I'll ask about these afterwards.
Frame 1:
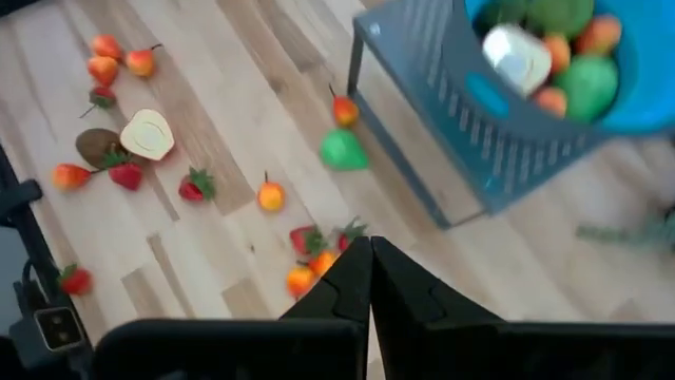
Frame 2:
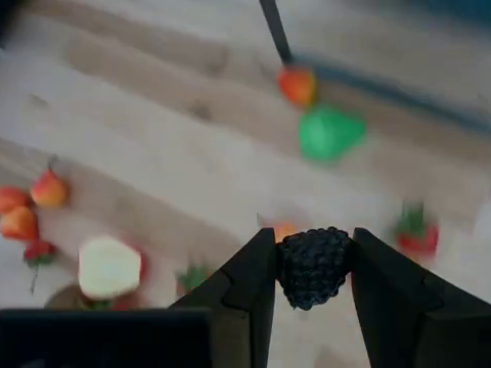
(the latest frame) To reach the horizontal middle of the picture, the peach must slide right.
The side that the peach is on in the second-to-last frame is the right.
